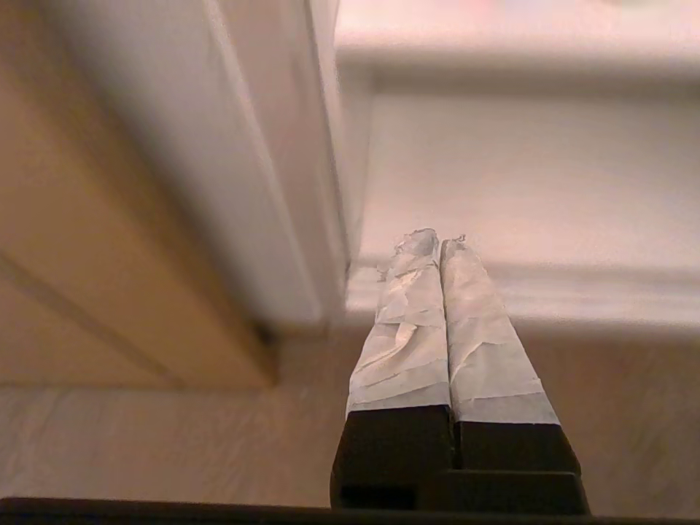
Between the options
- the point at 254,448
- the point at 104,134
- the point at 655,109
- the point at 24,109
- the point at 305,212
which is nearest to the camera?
the point at 24,109

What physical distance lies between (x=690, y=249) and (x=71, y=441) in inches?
44.49

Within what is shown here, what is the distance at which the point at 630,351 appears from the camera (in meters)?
0.81

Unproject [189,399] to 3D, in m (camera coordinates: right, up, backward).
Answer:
(-0.272, -0.235, -0.827)

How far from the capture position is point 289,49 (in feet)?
1.36

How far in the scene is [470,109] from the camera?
100.5 centimetres

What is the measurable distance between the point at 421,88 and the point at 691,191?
0.59m

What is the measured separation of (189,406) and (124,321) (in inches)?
12.67

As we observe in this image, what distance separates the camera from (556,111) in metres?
0.99

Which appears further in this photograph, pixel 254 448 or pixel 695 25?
pixel 254 448

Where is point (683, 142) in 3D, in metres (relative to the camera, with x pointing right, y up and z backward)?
(0.700, 0.253, -0.933)

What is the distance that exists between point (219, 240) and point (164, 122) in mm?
198

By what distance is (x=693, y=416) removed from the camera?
754 mm

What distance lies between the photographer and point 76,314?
54.4 centimetres

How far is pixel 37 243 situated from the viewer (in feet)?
1.36

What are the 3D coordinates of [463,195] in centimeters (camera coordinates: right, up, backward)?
(22.0, 12.8, -89.8)

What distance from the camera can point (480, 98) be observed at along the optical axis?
1018 mm

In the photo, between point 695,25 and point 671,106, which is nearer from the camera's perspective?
point 695,25

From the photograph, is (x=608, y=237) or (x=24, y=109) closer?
(x=24, y=109)

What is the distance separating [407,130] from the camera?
0.98 meters

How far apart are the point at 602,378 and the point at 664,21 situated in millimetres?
578

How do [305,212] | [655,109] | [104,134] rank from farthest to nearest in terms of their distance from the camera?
1. [655,109]
2. [305,212]
3. [104,134]

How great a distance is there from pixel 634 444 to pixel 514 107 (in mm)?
700
